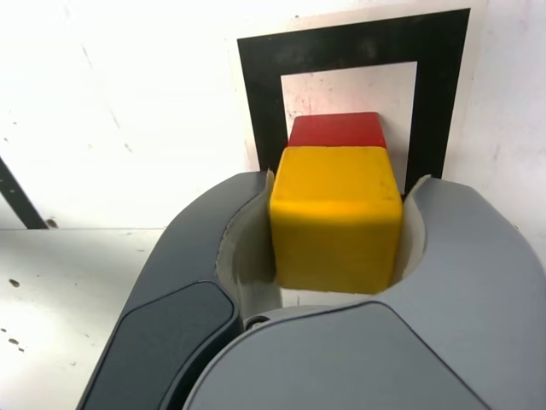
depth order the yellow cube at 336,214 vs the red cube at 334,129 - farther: The red cube
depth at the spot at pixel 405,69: 0.149 m
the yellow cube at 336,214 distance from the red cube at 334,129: 0.062 m
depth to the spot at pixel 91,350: 0.350 m
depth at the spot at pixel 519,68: 0.142 m
